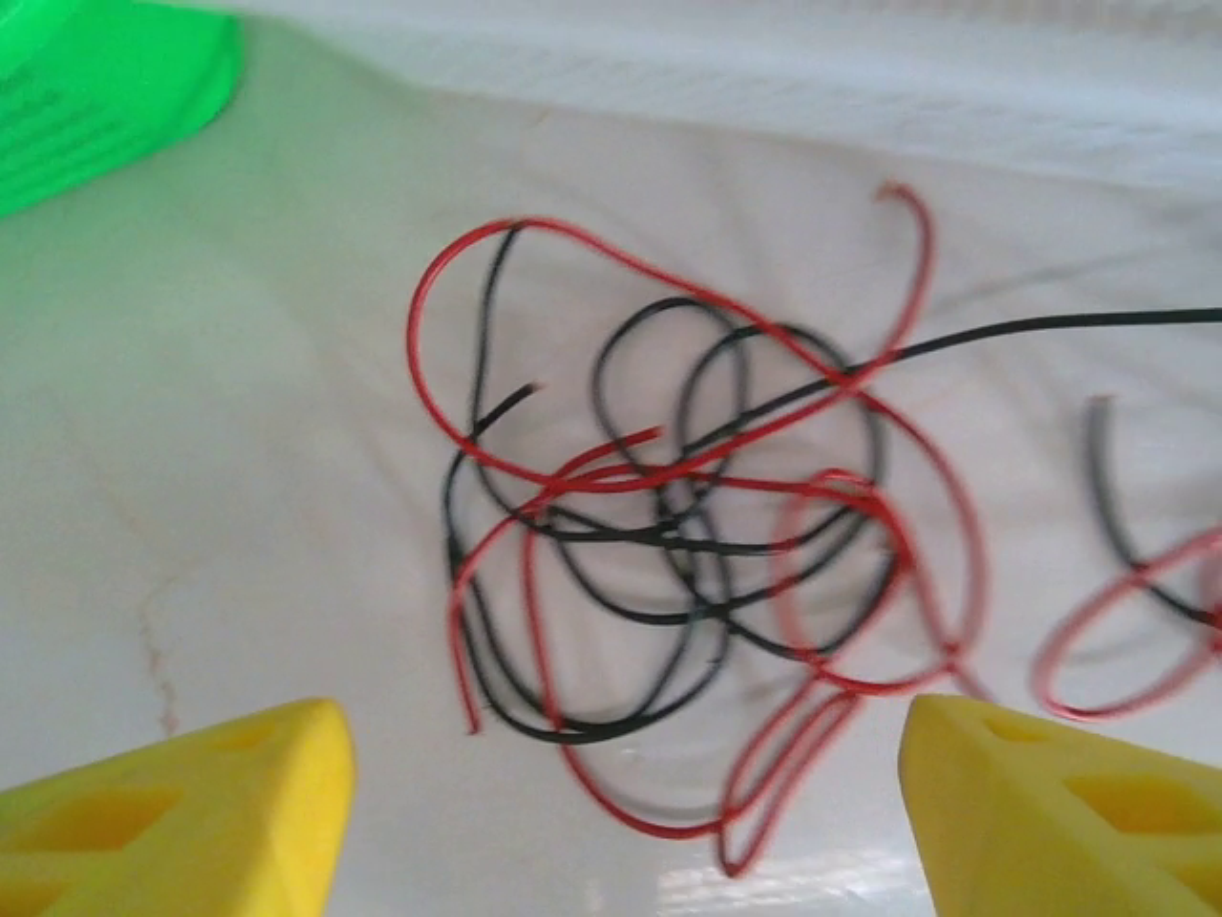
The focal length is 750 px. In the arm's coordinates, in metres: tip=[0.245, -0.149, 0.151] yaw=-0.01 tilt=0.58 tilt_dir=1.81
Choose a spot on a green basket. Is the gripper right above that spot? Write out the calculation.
Green basket: pixel (107, 81)
Going straight down, the gripper lands at: (697, 624)
Gap right in the picture ≈ -0.155 m
Gap up in the picture ≈ 0.154 m
Picture right, in the arm's axes = (cos(yaw), sin(yaw)) = (cos(-0.01), sin(-0.01)) = (1.000, -0.010)
Picture up, in the arm's axes = (-sin(yaw), cos(yaw)) = (0.010, 1.000)
Move = gap right × picture right + gap up × picture up = -0.155 × (1.000, -0.010) + 0.154 × (0.010, 1.000) = (-0.153, 0.156) m
New position = tip + move = (0.245, -0.149) + (-0.153, 0.156) = (0.092, 0.007) m
Distance to move = √((-0.153)² + 0.156²) = 0.219 m
Lined up (within 0.02 m)? 0.219 ≥ 0.02, so no
